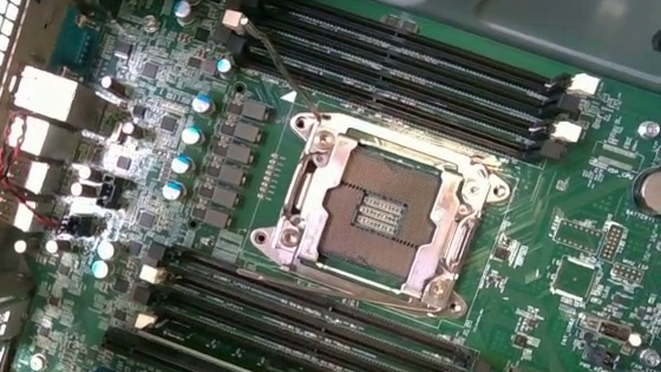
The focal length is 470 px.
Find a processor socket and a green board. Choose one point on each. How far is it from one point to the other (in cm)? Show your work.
Processor socket: pixel (381, 215), depth ≈ 21.2 cm
Green board: pixel (570, 248), depth ≈ 20.7 cm
Offset in the image plane ≈ 8.6 cm
Depth offset = 21.2 - 20.7 = 0.5 cm
Distance = sqrt(offset in the image plane^2 + depth offset^2) = sqrt(8.6^2 + 0.5^2) = 8.6 cm
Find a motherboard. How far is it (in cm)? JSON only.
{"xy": [305, 183], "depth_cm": 21.1}
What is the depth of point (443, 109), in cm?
20.9
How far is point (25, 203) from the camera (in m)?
0.200
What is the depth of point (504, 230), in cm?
20.9
